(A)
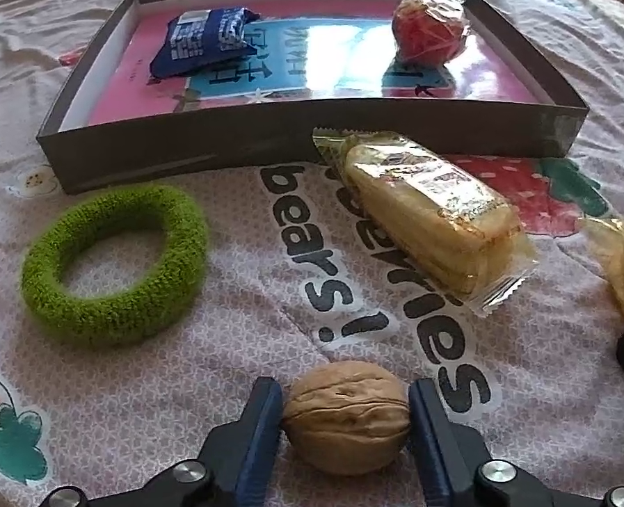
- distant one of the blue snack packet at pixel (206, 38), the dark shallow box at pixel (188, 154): the blue snack packet
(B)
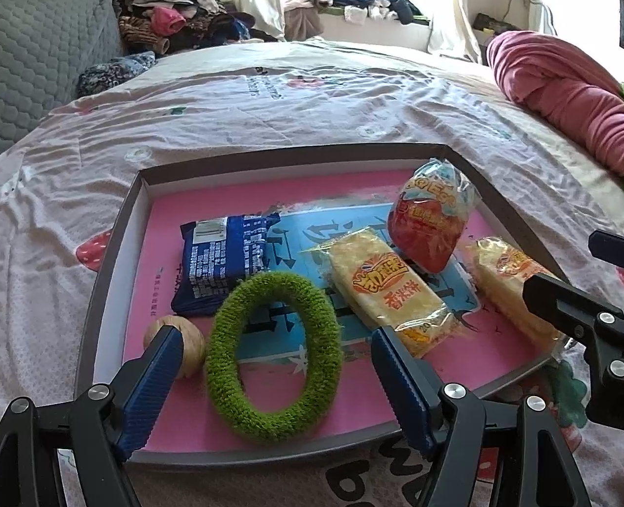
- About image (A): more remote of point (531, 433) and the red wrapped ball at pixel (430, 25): the red wrapped ball at pixel (430, 25)
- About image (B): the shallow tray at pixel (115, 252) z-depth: 172 mm
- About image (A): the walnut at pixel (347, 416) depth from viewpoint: 101 mm
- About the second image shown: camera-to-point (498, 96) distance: 659 mm
